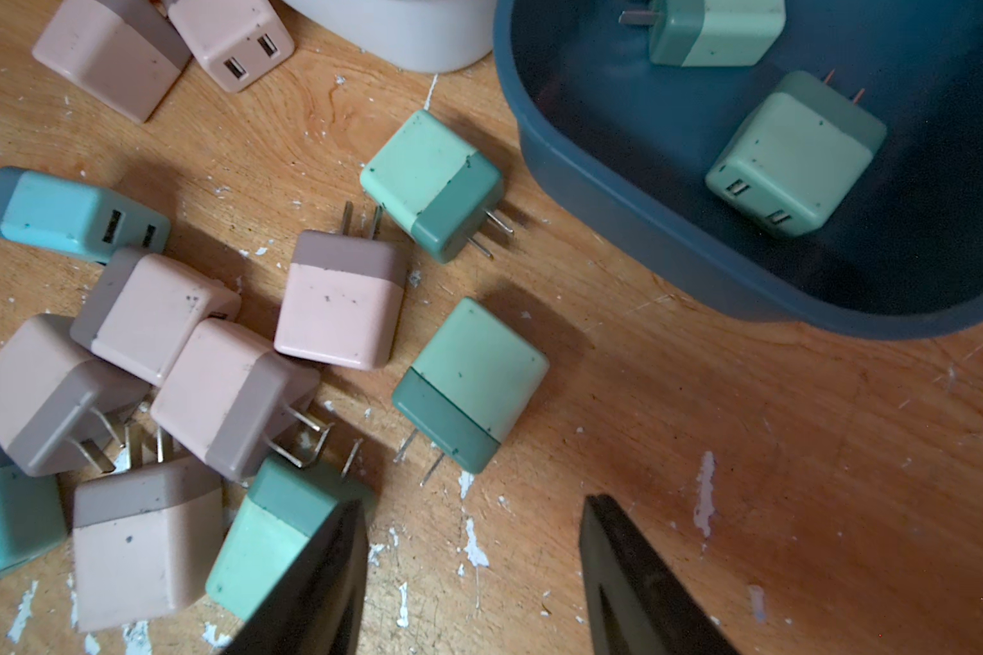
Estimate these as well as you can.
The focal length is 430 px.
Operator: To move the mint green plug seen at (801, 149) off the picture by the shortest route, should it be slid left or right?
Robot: Right
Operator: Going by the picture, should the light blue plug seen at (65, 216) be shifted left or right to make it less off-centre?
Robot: Right
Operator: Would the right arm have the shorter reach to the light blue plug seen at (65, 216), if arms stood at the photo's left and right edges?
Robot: No
